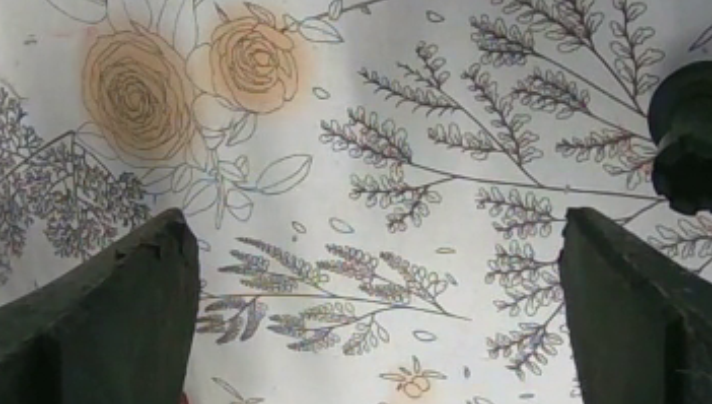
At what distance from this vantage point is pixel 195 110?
0.241 metres

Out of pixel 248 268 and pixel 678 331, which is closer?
pixel 678 331

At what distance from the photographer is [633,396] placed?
107mm

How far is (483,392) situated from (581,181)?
0.069 meters

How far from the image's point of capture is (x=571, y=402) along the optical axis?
228 millimetres

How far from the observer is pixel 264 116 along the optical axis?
0.232 meters

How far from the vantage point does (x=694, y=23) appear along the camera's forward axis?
176 millimetres

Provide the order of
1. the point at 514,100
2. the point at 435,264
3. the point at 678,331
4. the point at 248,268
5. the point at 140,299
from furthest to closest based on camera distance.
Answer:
1. the point at 248,268
2. the point at 435,264
3. the point at 514,100
4. the point at 140,299
5. the point at 678,331

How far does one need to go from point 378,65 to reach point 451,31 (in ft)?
0.070

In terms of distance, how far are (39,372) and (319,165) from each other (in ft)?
0.492

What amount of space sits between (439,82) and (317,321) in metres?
0.084

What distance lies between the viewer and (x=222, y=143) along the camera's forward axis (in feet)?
0.794

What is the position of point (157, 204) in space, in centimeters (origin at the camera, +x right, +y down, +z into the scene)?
(-5.8, 0.0, 26.2)

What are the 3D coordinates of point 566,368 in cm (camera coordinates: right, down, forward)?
(5.3, 4.2, 22.4)

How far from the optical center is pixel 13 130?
27.5 cm

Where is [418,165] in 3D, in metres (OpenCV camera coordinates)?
(0.016, -0.009, 0.218)

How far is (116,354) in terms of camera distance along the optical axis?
107mm

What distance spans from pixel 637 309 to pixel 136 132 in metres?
0.180

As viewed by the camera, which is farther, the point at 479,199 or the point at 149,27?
the point at 149,27

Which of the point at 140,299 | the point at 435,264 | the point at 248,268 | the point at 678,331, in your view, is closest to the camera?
the point at 678,331

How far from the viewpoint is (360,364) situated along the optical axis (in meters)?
0.253
